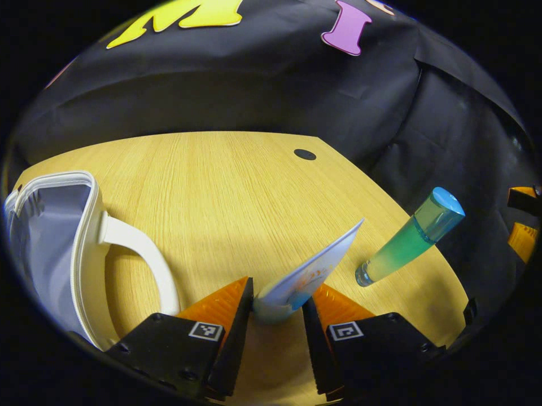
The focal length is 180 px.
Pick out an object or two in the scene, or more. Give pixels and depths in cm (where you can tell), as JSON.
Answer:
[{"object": "suitcase", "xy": [52, 248]}, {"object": "bench", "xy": [236, 185], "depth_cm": 24.8}]

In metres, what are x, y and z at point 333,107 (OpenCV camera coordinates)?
(0.178, -0.316, 0.427)

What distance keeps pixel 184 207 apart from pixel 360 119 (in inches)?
22.77

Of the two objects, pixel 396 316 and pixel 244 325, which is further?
pixel 244 325

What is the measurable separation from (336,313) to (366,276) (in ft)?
0.317

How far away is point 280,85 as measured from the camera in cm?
34.3

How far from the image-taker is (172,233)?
6.56 inches

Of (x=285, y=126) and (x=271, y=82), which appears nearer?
(x=271, y=82)

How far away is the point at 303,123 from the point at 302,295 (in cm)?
48.6

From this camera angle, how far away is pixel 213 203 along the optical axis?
213mm

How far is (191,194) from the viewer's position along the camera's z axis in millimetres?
216

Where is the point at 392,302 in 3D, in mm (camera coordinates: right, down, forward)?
(140, 133, 142)

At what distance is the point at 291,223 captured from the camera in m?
0.214

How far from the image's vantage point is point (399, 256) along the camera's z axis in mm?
118

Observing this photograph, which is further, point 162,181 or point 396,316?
point 162,181

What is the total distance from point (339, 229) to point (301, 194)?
81mm

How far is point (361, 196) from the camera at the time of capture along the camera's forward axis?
0.299 m

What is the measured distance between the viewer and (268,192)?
0.825 feet
